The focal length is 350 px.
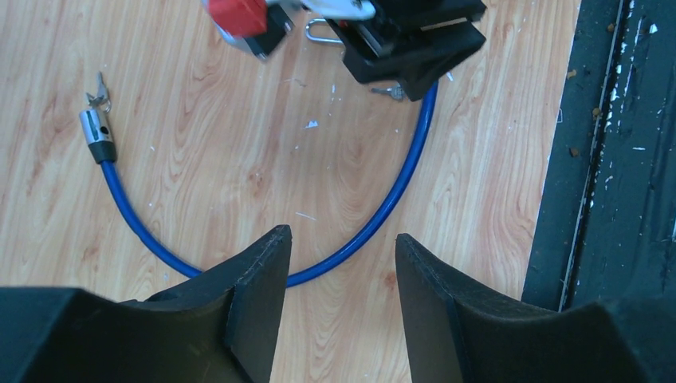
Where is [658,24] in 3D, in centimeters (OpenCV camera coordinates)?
(27.1, -14.7, 29.4)

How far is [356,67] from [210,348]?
0.533 feet

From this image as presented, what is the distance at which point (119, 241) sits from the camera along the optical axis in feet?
1.29

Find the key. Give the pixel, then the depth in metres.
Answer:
(389,92), 0.339 metres

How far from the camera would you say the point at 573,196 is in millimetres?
308

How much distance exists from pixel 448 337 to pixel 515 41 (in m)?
0.33

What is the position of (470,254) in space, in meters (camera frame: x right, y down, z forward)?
(0.116, 0.055, 0.315)

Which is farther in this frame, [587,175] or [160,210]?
[160,210]

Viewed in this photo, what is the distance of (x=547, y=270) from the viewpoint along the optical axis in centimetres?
30.8

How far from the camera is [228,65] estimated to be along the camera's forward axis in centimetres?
37.8

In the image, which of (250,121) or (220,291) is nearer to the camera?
(220,291)

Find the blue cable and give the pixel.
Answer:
(375,219)

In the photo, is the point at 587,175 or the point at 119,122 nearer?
the point at 587,175

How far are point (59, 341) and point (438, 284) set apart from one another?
76 millimetres

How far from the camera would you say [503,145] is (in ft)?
1.03

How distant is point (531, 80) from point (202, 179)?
0.34m

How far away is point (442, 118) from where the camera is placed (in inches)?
12.88

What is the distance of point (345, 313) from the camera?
33.6 cm

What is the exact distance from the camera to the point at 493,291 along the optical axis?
0.09 m
